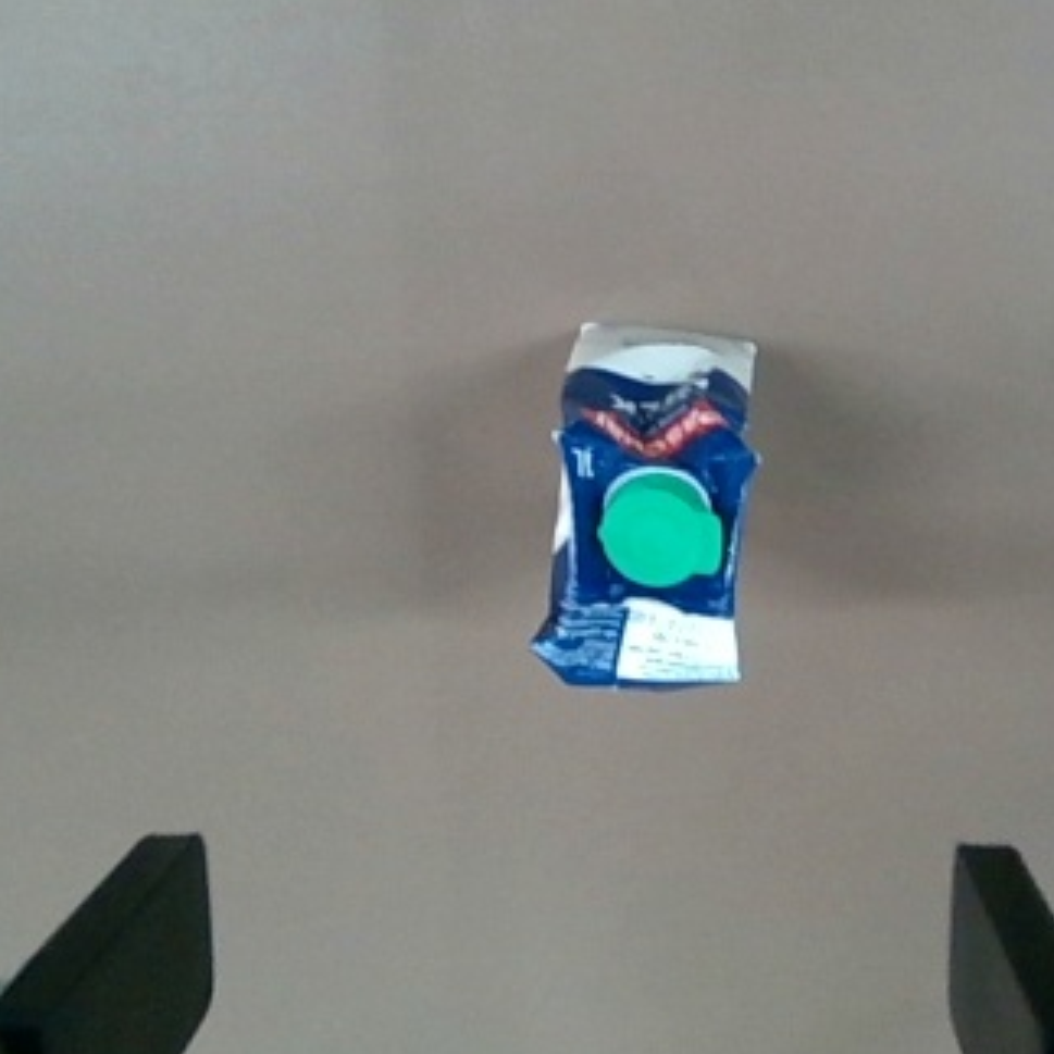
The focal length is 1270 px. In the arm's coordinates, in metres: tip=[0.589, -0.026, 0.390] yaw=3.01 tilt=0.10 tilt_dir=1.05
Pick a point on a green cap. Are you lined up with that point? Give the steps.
Green cap: pixel (657, 533)
Going straight down, the gripper lands at: (656, 488)
Offset right in the image ≈ 0.000 m
Offset up in the image ≈ -0.013 m
Image right, in the arm's axes = (cos(yaw), sin(yaw)) = (cos(3.01), sin(3.01)) = (-0.991, 0.131)
Image up, in the arm's axes = (-sin(yaw), cos(yaw)) = (-0.131, -0.991)
Move = offset right × image right + offset up × image up = 0.000 × (-0.991, 0.131) + (-0.013) × (-0.131, -0.991) = (0.002, 0.013) m
New position = tip + move = (0.589, -0.026) + (0.002, 0.013) = (0.591, -0.013) m
Length of the move = √(0.002² + 0.013²) = 0.013 m
Lined up (within 0.02 m)? 0.013 < 0.02, so yes
